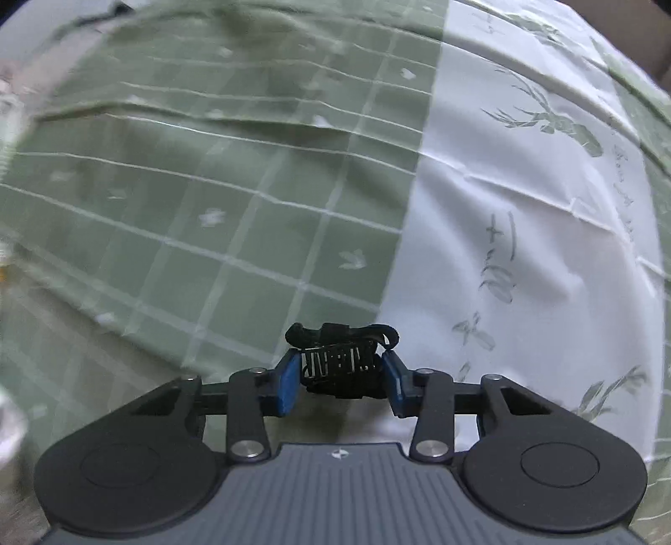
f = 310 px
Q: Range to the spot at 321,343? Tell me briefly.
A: I'd estimate 0.139 m.
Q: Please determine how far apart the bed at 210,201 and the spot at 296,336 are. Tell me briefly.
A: approx 0.120 m
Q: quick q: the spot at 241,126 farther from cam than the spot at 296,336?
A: yes
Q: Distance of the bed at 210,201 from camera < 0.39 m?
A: yes
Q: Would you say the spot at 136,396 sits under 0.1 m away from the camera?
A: no
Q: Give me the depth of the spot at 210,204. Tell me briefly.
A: Maybe 0.198 m.
